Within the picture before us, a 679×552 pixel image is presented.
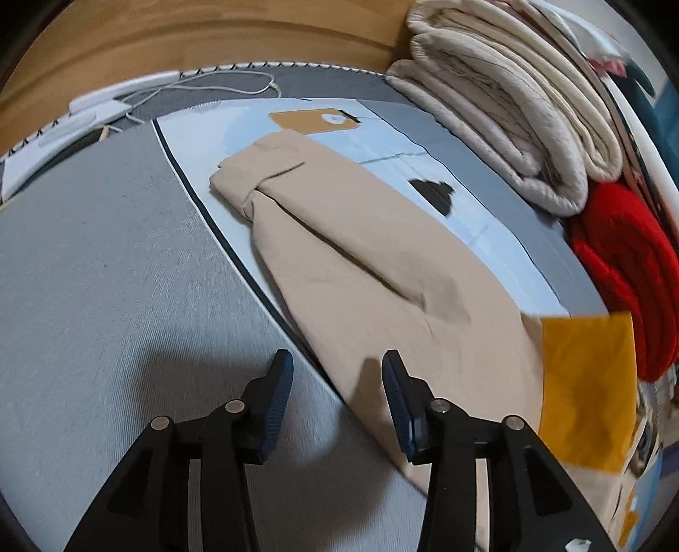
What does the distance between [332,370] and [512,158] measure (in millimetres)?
525

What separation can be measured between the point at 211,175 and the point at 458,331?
21.0 cm

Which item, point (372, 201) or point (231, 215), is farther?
point (372, 201)

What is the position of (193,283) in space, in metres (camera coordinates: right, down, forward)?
(-0.080, -0.002, 0.129)

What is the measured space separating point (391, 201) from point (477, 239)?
0.121m

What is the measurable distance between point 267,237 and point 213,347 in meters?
0.070

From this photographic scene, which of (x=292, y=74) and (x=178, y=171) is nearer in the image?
(x=178, y=171)

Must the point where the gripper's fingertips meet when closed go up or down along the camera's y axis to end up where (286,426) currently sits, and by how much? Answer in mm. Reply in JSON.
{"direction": "down", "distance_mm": 32}

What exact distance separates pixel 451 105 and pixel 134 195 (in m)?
0.601

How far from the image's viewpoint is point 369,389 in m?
0.125

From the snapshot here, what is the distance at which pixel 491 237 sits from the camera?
26.7 cm

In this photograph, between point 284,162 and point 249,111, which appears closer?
point 284,162

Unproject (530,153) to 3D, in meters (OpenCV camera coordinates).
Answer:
(0.380, -0.264, 0.356)

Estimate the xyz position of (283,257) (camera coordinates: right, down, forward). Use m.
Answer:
(-0.031, -0.017, 0.144)

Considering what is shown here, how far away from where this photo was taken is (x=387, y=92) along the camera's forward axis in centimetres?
46.6

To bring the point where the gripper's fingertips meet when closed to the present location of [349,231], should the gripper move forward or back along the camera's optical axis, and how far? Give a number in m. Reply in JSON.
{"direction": "forward", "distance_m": 0.032}

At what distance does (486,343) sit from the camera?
15.4 cm

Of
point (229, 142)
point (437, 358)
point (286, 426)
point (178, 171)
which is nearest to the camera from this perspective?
point (286, 426)

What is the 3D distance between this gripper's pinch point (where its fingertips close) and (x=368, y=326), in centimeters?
2.4

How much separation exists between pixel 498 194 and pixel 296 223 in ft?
1.217

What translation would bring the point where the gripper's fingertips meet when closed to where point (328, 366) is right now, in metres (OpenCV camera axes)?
(-0.004, 0.005, -0.004)

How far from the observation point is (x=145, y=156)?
0.523 ft

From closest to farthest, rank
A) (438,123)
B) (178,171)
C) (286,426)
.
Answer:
(286,426) → (178,171) → (438,123)

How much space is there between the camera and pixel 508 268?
9.78 inches

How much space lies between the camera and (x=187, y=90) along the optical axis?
23.3 centimetres

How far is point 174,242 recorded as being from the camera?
0.444ft

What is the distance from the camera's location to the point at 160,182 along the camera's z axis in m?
0.152
